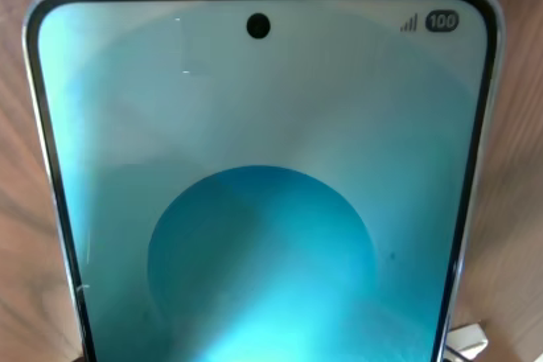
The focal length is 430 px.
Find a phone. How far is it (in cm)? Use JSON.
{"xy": [260, 122], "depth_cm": 6.7}
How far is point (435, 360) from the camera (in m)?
0.083
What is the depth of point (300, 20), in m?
0.061
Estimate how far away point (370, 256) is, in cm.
7.5
